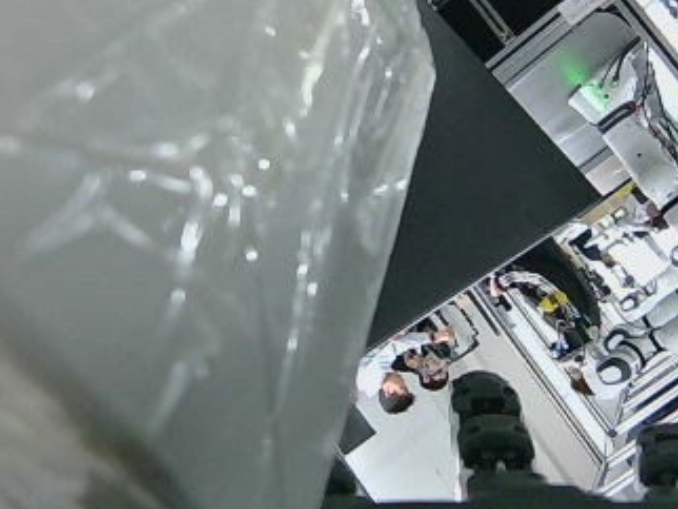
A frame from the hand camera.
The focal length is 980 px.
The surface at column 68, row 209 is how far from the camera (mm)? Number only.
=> 88
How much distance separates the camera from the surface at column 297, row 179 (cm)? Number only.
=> 13.1
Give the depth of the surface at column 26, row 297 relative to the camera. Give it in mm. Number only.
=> 84
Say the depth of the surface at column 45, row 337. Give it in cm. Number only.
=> 8.6
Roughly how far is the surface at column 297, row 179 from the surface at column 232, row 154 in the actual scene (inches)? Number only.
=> 0.7
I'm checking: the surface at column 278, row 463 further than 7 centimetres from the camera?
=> Yes.
